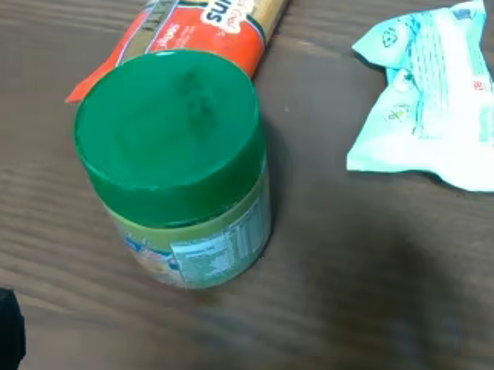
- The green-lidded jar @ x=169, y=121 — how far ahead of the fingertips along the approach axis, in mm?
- 86 mm
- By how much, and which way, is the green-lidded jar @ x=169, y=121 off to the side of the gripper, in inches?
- Left 1.2 in
